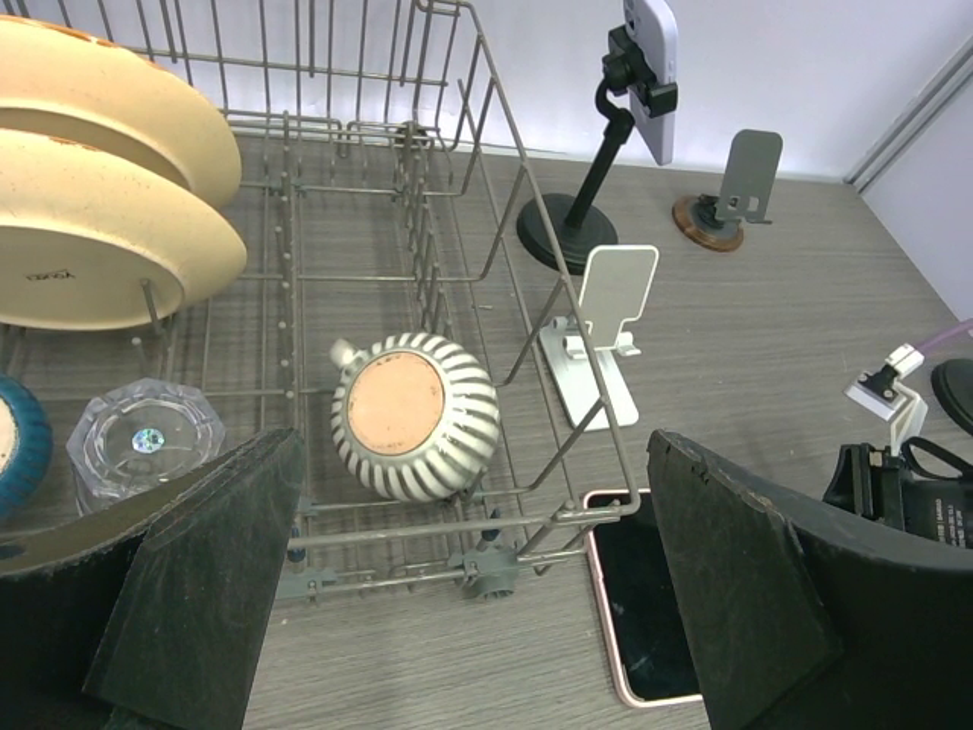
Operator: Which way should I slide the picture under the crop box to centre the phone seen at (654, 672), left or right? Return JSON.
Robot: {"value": "left"}
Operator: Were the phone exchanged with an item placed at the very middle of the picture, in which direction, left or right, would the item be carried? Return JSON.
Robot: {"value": "right"}
